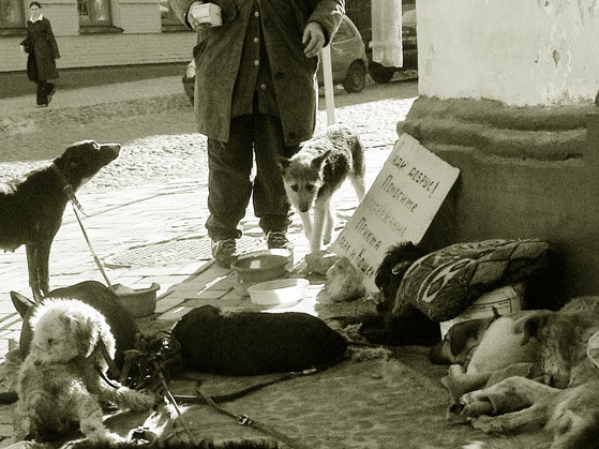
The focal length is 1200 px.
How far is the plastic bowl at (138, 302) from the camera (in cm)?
663.3
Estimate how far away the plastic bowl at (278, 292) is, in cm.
684.0
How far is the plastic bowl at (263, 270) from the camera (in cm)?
746.1
